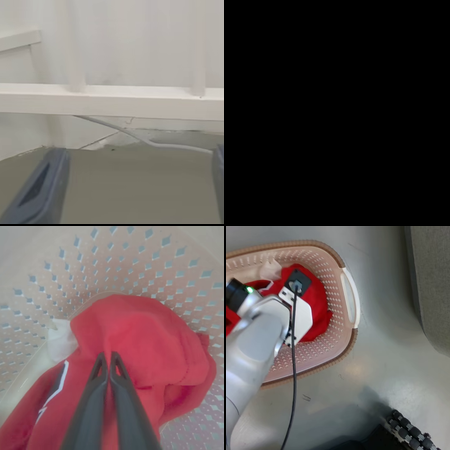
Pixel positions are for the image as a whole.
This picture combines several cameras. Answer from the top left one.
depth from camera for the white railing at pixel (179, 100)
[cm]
53.5

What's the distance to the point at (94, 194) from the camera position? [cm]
65.2

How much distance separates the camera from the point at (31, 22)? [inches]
27.4

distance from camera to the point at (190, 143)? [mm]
743

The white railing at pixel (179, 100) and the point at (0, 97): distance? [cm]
30.7

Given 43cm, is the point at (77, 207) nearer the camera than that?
no

